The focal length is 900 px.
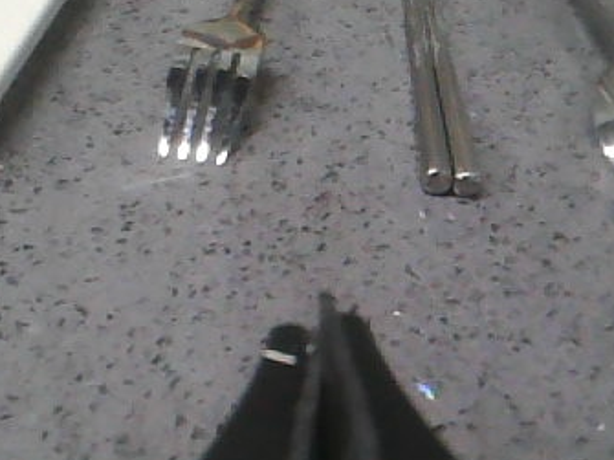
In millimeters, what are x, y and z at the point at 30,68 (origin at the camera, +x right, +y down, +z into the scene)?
(-77, -45, 248)

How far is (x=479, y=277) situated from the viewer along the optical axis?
20.1cm

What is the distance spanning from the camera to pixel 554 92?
26.4 cm

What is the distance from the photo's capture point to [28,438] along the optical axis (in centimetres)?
16.1

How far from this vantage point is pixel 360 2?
297mm

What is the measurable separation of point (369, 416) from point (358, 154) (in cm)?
14.7

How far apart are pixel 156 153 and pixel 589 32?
0.16 m

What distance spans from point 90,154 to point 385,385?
14.4 cm

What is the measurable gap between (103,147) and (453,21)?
13.0 cm

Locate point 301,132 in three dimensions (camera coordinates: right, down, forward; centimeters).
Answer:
(-0.1, -2.6, 23.7)

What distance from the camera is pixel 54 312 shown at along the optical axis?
0.18m

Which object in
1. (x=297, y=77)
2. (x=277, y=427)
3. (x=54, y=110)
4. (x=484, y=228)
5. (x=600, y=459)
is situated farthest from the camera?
(x=297, y=77)

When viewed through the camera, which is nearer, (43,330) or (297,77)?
(43,330)

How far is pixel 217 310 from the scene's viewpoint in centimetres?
18.7

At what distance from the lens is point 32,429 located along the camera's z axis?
0.16 metres

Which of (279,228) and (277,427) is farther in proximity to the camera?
(279,228)

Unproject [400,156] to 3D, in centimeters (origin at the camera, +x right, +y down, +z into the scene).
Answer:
(2.4, -1.9, 23.3)

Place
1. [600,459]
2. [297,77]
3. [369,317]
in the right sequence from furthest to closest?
[297,77], [369,317], [600,459]

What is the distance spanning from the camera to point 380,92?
0.26 m

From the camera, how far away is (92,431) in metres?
0.16

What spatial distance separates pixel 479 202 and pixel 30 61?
5.13 inches

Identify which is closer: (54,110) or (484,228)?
(484,228)

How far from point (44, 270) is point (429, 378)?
0.08m
